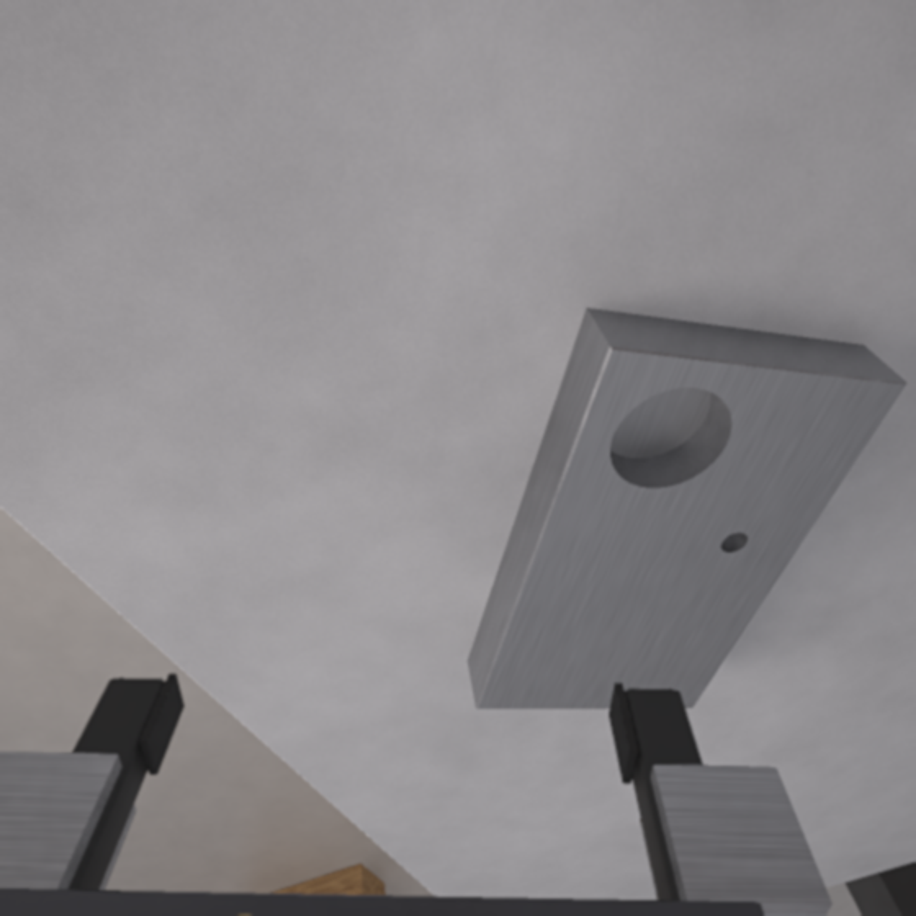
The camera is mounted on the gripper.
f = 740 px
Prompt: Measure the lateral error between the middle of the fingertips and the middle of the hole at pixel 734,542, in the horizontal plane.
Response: 100 mm

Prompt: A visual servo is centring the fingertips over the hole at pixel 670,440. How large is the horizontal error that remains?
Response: 75 mm

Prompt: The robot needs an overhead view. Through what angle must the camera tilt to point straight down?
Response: 39°

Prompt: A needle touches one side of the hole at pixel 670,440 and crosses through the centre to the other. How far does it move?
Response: 31 mm

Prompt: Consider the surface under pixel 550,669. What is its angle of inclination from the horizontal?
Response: 0°

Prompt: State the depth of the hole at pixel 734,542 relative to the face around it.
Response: 6 mm

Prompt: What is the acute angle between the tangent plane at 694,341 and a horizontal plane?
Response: 90°

